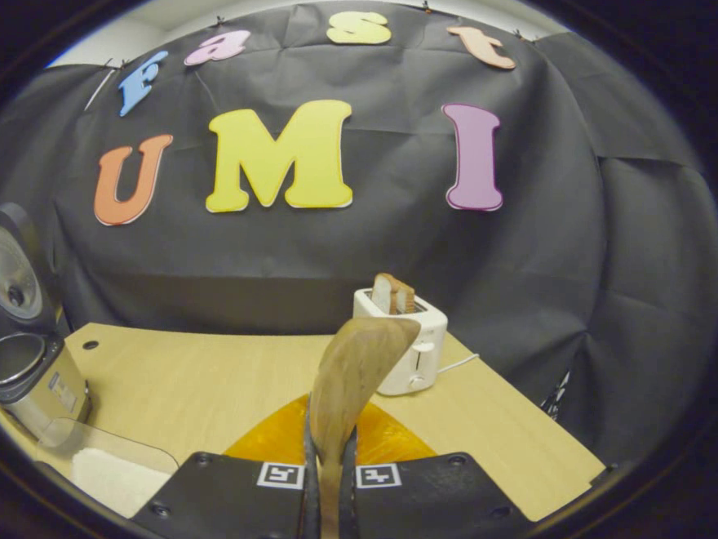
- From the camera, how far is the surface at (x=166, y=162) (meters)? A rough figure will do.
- 0.55 m
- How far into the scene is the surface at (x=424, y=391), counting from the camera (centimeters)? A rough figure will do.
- 42 cm
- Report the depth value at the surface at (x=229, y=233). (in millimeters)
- 573 mm
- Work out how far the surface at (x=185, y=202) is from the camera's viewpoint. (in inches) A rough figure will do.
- 22 in
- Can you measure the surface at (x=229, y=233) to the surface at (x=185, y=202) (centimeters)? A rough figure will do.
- 17 cm
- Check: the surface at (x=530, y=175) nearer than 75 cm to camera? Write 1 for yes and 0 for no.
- 1
